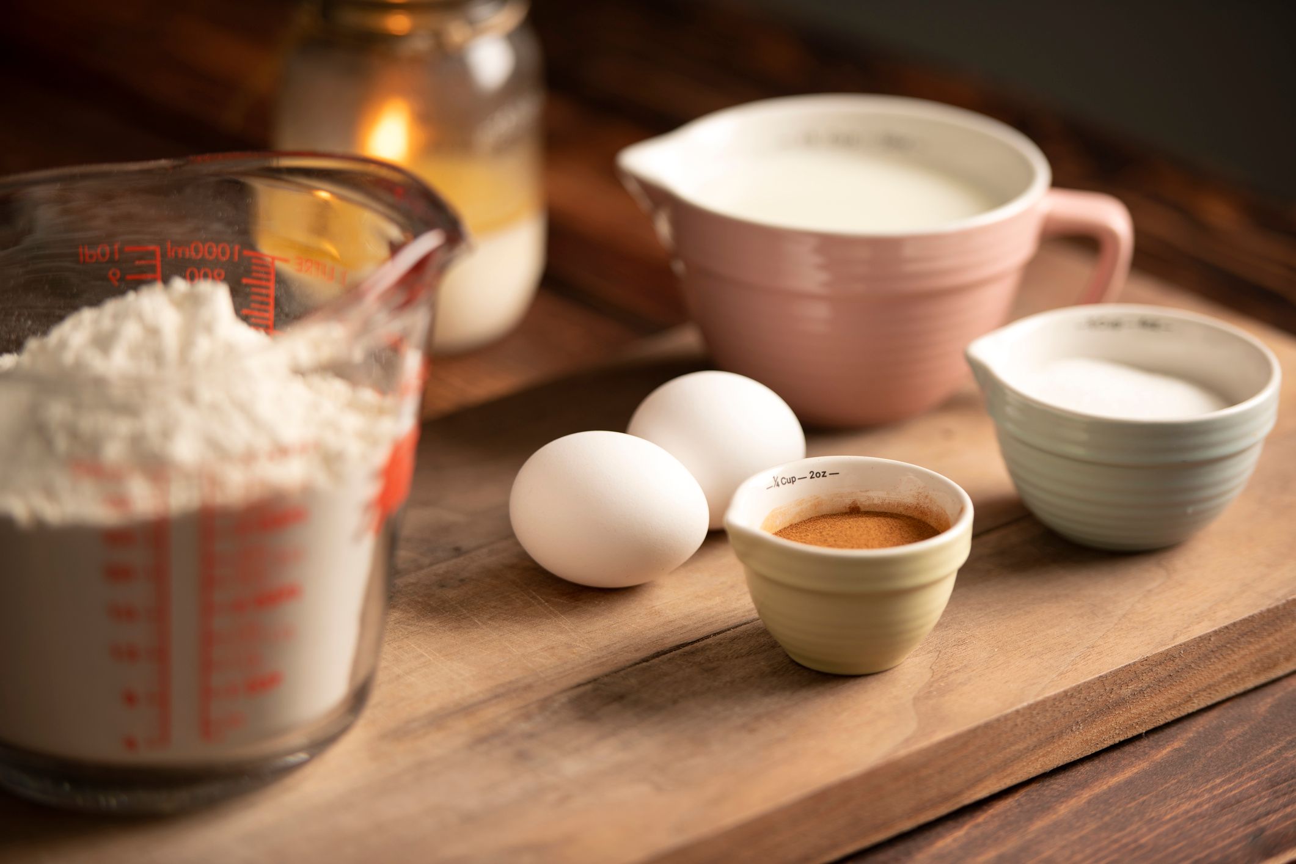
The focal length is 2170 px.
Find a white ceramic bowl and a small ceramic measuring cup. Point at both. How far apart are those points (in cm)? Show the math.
White ceramic bowl: at (1128, 454), depth ≈ 60.0 cm
Small ceramic measuring cup: at (862, 280), depth ≈ 65.5 cm
Difference across the image ≈ 8.5 cm
Depth difference = 65.5 − 60.0 = 5.5 cm
Total distance = √(difference across the image² + depth difference²) = √(8.5² + 5.5²) = 10.1 cm
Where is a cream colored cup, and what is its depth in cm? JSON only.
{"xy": [849, 580], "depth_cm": 54.2}
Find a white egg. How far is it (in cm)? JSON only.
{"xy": [607, 509], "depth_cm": 58.1}
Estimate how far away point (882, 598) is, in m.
0.55
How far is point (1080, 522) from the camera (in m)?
0.62
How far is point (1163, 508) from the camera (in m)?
0.61
